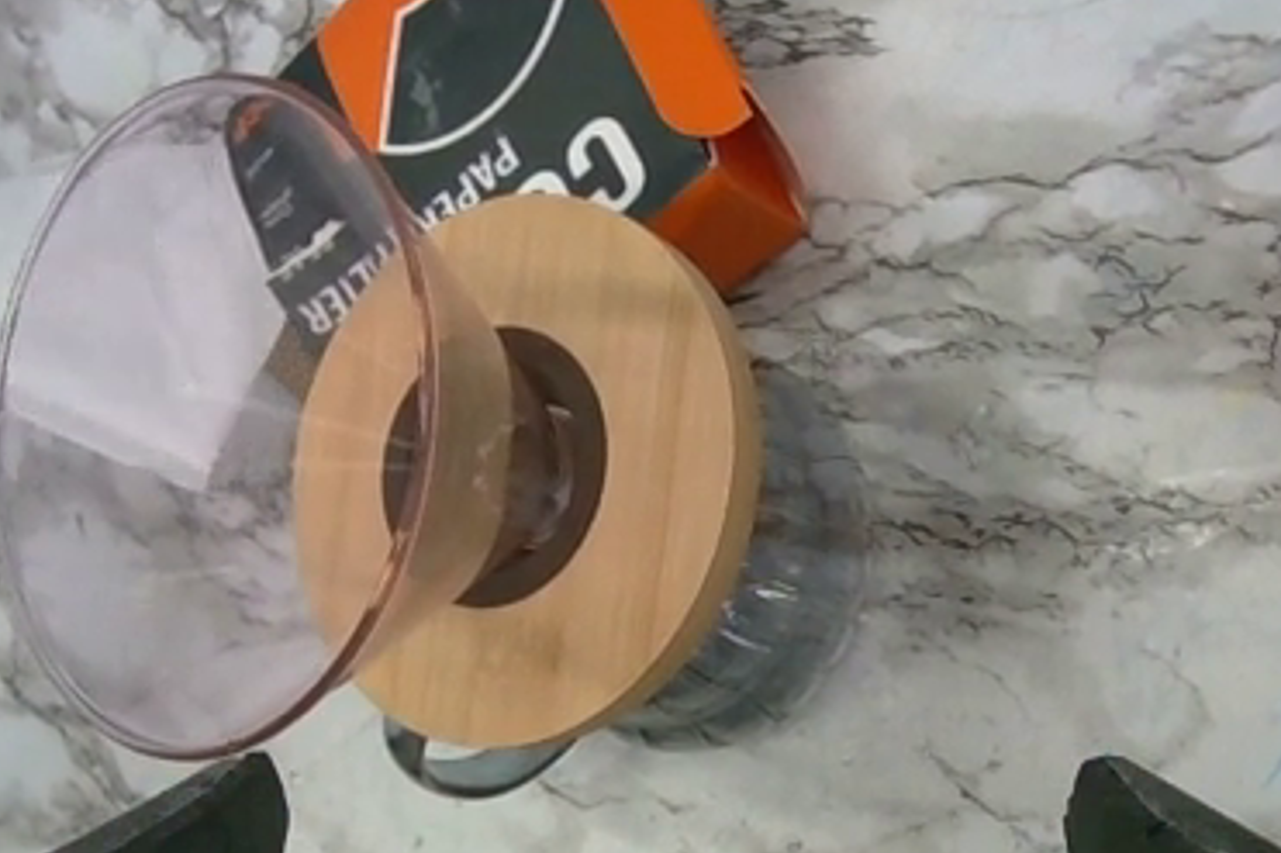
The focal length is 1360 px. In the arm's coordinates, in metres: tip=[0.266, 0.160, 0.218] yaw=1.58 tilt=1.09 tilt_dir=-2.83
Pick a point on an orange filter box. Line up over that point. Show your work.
Orange filter box: pixel (530, 43)
Spot straight below the gripper: (1131, 794)
Offset right in the image ≈ -0.131 m
Offset up in the image ≈ 0.202 m
Image right, in the arm's axes = (cos(yaw), sin(yaw)) = (cos(1.58), sin(1.58)) = (-0.009, 1.000)
Image up, in the arm's axes = (-sin(yaw), cos(yaw)) = (-1.000, -0.009)
Move = offset right × image right + offset up × image up = -0.131 × (-0.009, 1.000) + 0.202 × (-1.000, -0.009) = (-0.201, -0.133) m
Goal = tip + move = (0.266, 0.160) + (-0.201, -0.133) = (0.065, 0.027) m
Length of the move = √((-0.201)² + (-0.133)²) = 0.241 m
Lined up before moving (within 0.02 m)? 0.241 ≥ 0.02, so no
